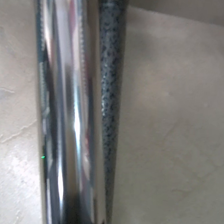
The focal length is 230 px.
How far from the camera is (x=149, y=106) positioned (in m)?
0.123

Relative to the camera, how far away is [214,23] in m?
0.119

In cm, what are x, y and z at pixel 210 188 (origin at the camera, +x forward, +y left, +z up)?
(12.2, -4.9, -3.6)

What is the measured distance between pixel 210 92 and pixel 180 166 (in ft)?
0.125

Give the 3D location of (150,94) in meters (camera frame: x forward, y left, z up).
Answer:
(0.123, -0.019, 0.009)

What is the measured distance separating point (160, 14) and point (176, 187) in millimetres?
83

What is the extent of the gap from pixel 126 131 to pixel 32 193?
0.211 feet

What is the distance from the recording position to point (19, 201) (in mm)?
131

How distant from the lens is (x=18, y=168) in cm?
13.0

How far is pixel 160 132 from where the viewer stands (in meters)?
0.123

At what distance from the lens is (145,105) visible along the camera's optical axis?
0.404 ft

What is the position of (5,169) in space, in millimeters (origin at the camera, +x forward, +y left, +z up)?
(131, 64, -31)

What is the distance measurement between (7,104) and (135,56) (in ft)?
0.251

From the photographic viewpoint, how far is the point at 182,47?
0.120 meters

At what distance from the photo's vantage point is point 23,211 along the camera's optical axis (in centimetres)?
13.1

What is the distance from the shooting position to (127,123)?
12.4 cm
